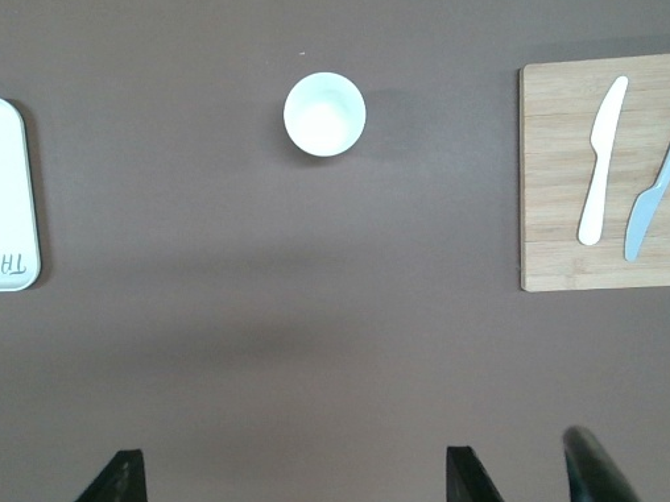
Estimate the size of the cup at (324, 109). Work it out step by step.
Physical size ≈ 7.9 cm
Edge pixels: (324, 73), (324, 156)
Size in pixels = 156 - 73 = 83 px
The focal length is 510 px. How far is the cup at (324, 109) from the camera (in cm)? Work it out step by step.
Depth = focal length * physical size / size in pixels = 510 * 7.9 / 83 = 48.5 cm
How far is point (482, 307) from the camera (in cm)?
57.6
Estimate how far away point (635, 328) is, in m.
0.569
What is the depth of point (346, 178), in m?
0.565
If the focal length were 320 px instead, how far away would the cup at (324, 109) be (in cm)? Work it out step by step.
Depth = focal length * physical size / size in pixels = 320 * 7.9 / 83 = 30.5 cm
